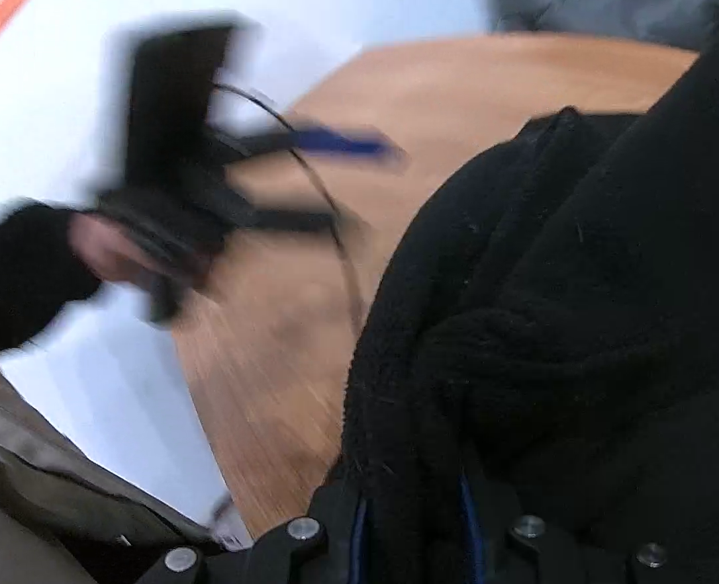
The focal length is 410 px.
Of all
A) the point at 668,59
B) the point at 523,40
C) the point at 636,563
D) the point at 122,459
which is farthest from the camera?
the point at 122,459

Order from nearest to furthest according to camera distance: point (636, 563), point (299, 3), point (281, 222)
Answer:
point (636, 563) → point (281, 222) → point (299, 3)

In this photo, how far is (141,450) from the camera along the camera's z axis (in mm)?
947

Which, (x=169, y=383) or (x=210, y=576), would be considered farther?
(x=169, y=383)

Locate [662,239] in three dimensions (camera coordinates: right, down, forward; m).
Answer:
(0.119, -0.025, 0.128)

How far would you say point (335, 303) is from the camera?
37.0 cm

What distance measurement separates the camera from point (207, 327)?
49.6 cm

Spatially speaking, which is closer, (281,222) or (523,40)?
(281,222)

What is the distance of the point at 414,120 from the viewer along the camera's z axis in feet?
1.65

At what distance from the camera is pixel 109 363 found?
0.83 metres

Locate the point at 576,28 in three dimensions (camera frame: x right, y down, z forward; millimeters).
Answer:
(491, -666, 725)

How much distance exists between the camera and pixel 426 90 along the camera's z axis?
1.782ft

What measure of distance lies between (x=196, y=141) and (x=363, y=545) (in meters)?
0.21

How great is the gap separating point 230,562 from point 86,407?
1035 mm

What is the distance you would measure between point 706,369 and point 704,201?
0.07m

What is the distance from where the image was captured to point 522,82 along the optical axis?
430mm

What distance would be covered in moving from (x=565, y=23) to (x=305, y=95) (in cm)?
65.0

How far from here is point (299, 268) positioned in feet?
1.44

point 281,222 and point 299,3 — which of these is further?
point 299,3

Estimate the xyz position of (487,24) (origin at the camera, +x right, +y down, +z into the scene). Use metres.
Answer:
(0.348, -0.821, 0.981)

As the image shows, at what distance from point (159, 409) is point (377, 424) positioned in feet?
3.42

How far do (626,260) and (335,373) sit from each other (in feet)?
0.79

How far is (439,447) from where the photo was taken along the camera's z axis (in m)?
0.10
